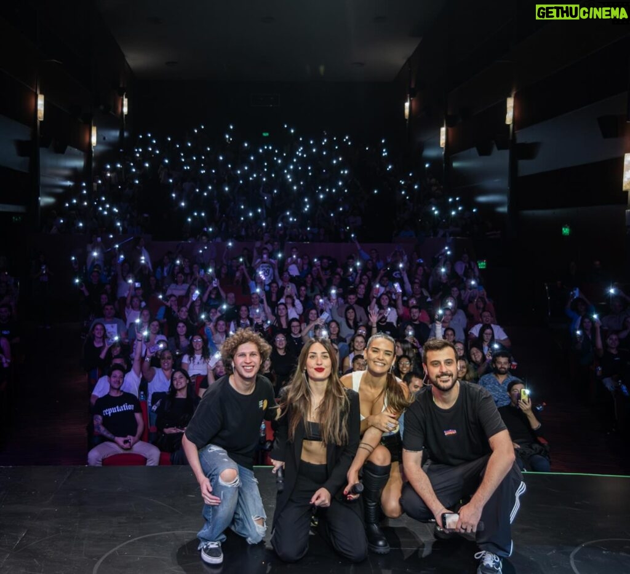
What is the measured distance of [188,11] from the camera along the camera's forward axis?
14.5 meters

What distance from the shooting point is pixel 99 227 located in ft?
38.0

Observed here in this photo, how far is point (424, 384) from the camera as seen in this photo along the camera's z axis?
211 inches

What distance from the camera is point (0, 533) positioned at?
3506mm

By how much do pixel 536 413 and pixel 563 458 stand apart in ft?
1.90

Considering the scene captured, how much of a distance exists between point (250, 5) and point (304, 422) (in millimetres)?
12390

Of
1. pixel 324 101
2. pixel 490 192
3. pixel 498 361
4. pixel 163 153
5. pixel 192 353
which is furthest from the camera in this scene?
pixel 324 101

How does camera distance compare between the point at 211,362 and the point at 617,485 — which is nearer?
the point at 617,485

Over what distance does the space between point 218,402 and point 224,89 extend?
62.3 ft

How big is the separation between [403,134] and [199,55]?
6087 mm

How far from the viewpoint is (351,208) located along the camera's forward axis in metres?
13.3

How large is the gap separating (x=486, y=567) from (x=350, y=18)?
44.8 ft

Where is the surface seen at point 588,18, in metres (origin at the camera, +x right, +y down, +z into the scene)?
(3.80, -3.74, 9.27)

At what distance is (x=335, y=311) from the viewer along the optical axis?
319 inches

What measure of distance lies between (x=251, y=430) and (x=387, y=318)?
471 cm

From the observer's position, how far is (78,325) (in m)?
10.3

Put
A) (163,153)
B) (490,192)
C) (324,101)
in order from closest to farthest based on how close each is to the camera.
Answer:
(490,192), (163,153), (324,101)

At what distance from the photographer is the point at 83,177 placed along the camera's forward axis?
14422 mm

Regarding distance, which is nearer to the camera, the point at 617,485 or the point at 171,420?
the point at 617,485

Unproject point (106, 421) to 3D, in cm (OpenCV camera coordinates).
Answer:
(-164, 106, 526)

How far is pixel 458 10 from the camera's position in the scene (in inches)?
548

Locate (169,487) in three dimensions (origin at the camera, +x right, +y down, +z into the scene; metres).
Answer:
(-0.92, 1.27, 4.22)

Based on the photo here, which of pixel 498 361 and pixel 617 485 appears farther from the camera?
pixel 498 361
